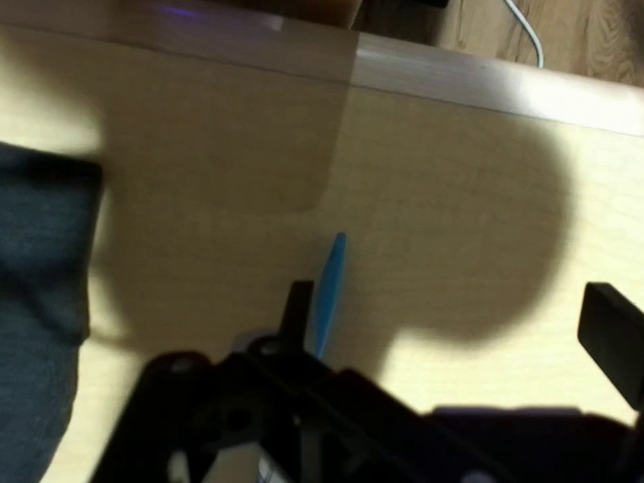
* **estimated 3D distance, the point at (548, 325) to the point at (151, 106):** 23.8 centimetres
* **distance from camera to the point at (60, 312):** 23.2 centimetres
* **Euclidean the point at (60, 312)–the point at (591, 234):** 27.0 centimetres
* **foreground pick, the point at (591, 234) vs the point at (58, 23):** the point at (58, 23)
